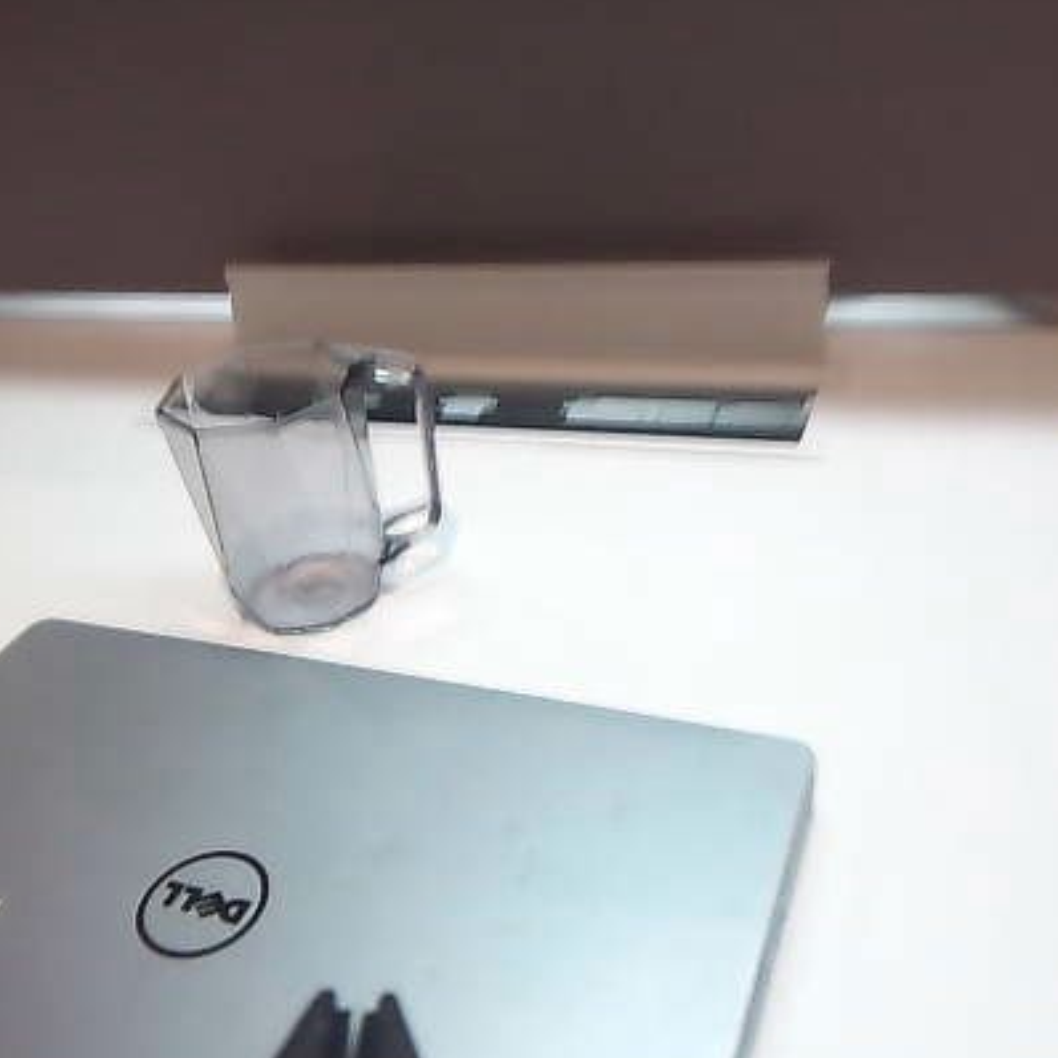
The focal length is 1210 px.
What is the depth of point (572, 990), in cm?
32.2
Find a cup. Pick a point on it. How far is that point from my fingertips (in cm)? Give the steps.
Where the fingertips would meet: at (359, 1043), depth ~ 9.6 cm
Cup: at (264, 429), depth ~ 45.1 cm
Forward = object depth - fingertip depth = 45.1 - 9.6 = 35.5 cm
Right of the fingertips ~ -6.9 cm
Down from the fingertips ~ -9.1 cm
Distance = sqrt(forward**2 + right**2 + down**2) = sqrt(35.5**2 + (-6.9)**2 + (-9.1)**2) = 37.3 cm
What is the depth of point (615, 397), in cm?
65.8
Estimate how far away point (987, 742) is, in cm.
40.2
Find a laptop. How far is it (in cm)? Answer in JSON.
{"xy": [11, 987], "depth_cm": 35.0}
